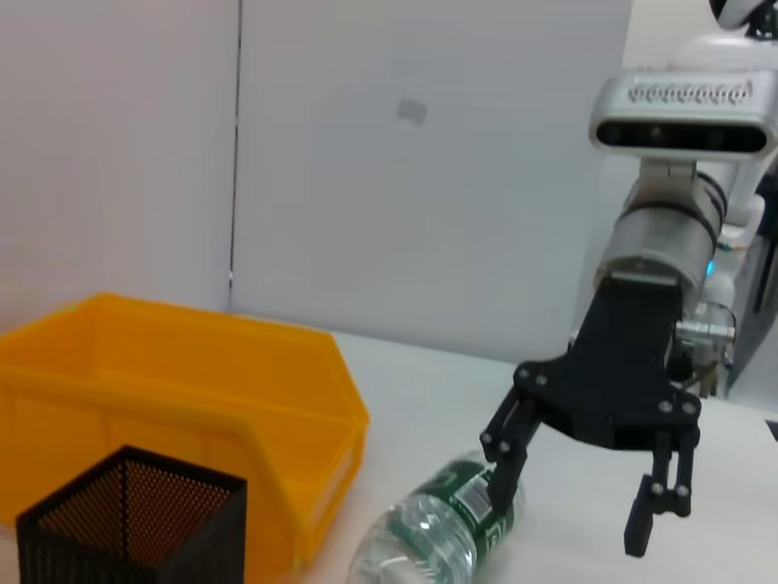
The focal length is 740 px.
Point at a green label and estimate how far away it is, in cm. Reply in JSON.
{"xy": [460, 486], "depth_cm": 45.2}
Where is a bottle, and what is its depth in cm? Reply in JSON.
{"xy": [439, 534], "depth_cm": 41.6}
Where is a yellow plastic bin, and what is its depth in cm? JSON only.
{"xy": [247, 398], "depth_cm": 53.0}
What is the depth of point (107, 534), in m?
0.367
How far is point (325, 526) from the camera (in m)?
0.455
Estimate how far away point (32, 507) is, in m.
0.313
